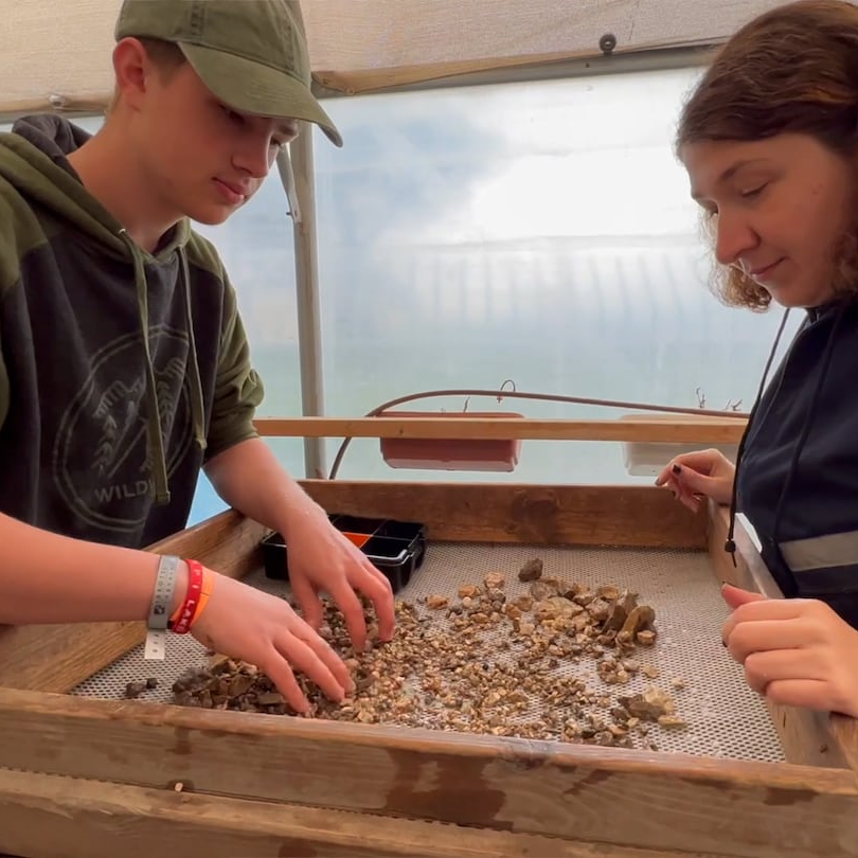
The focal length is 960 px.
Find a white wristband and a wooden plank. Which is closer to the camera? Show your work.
White wristband: at (161, 608), depth ≈ 87.3 cm
Wooden plank: at (161, 820), depth ≈ 72.7 cm
Comparison: 72.7 < 87.3
Closer: wooden plank
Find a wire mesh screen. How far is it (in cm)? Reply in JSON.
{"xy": [501, 646], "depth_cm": 113.6}
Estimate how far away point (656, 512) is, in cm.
143.6
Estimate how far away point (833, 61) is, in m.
0.977
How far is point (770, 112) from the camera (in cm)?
97.1
